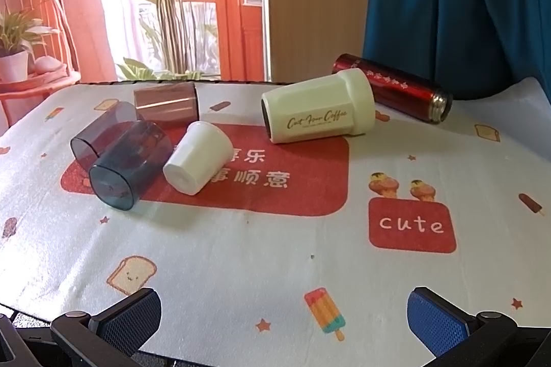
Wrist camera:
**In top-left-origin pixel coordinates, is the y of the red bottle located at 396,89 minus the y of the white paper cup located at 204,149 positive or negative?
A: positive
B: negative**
B

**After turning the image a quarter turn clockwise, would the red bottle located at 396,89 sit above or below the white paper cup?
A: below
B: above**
A

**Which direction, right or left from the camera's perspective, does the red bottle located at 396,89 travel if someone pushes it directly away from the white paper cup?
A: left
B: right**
B

